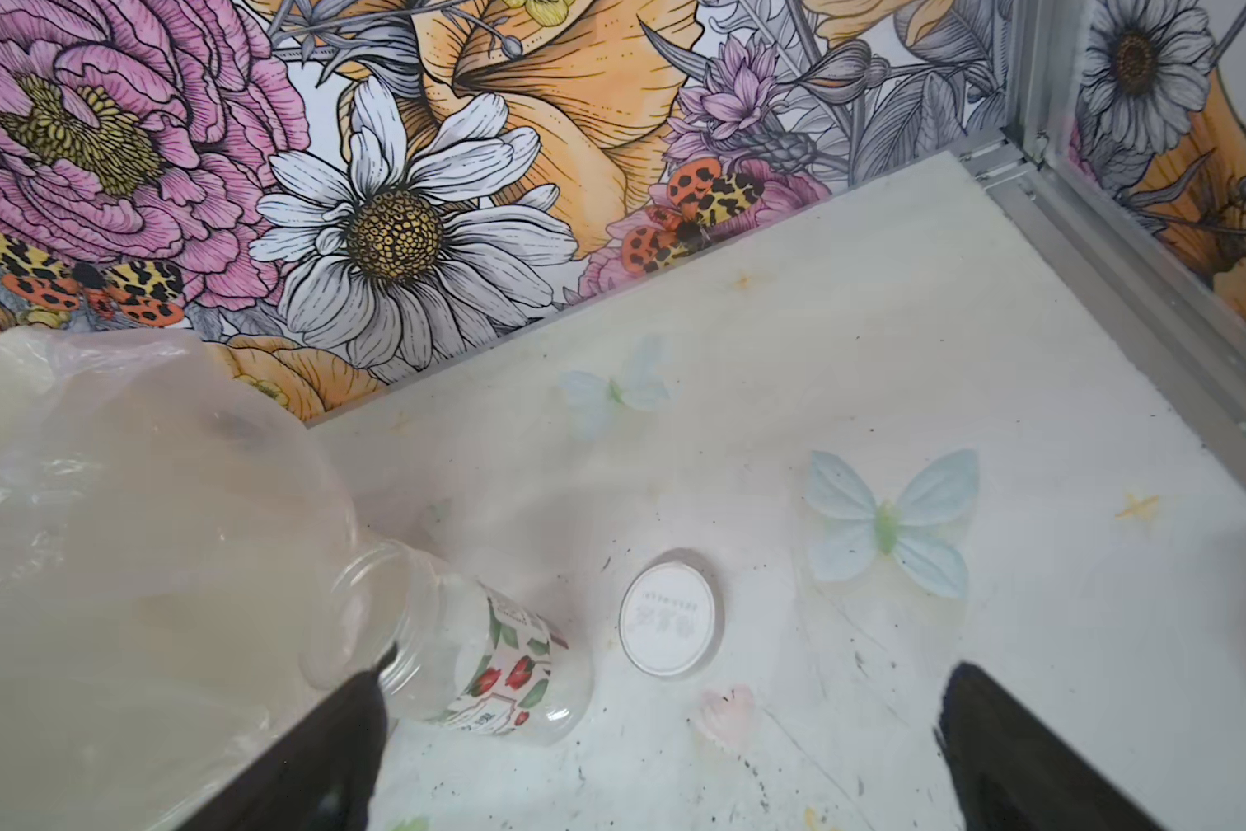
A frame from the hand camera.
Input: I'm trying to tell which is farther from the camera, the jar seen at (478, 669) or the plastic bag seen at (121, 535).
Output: The jar, by depth.
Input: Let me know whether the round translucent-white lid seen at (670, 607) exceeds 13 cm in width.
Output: no
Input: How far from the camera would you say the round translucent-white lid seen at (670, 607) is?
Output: Its depth is about 34.7 cm.
